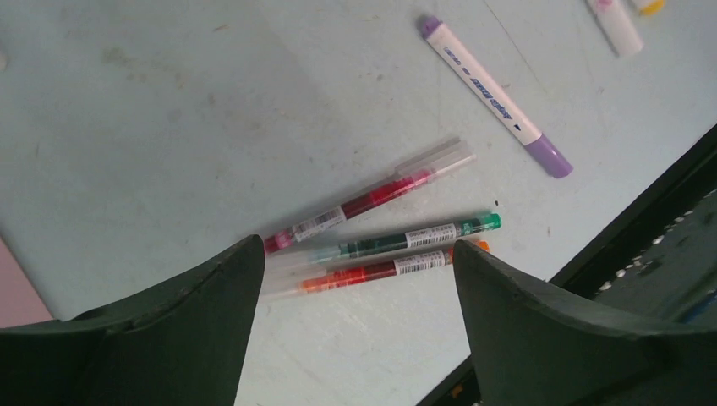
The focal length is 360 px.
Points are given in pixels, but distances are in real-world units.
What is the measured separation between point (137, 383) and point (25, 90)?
0.197m

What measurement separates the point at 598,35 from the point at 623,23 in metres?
0.013

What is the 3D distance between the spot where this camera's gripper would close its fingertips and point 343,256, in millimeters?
64

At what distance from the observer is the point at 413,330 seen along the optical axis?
227 mm

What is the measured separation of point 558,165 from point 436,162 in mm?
75

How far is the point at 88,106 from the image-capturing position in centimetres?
18.9

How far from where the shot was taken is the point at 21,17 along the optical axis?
0.181 metres

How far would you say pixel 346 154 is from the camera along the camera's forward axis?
0.684ft

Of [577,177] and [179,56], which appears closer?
[179,56]

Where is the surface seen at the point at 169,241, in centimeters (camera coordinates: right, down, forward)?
(-10.7, 2.1, 20.2)

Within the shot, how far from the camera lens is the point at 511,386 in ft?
0.304

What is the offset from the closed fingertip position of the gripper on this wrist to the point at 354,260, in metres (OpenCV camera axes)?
(-0.002, 0.015, 0.064)

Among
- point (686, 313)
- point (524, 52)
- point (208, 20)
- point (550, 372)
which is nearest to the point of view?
point (550, 372)

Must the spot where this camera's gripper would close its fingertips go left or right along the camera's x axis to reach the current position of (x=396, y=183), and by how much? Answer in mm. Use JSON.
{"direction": "right", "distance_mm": 22}

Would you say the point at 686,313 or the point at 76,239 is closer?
the point at 76,239

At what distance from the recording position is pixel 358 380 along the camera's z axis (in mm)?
226

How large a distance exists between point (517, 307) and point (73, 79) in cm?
22.9

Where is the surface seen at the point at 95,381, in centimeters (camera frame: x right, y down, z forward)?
(-4.2, 2.8, 5.8)

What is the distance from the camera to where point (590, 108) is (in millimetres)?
223

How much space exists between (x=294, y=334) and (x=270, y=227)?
0.217 ft

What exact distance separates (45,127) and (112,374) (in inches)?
7.45

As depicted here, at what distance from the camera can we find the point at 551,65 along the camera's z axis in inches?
8.54

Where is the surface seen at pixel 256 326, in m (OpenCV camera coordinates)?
(-0.061, 0.072, 0.214)

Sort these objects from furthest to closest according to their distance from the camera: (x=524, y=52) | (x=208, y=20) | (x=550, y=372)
(x=524, y=52) → (x=208, y=20) → (x=550, y=372)

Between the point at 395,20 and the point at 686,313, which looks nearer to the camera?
the point at 395,20

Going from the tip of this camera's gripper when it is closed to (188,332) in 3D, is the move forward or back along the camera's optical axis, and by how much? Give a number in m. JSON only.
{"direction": "back", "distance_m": 0.064}

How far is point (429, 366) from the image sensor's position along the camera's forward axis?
23.1 centimetres
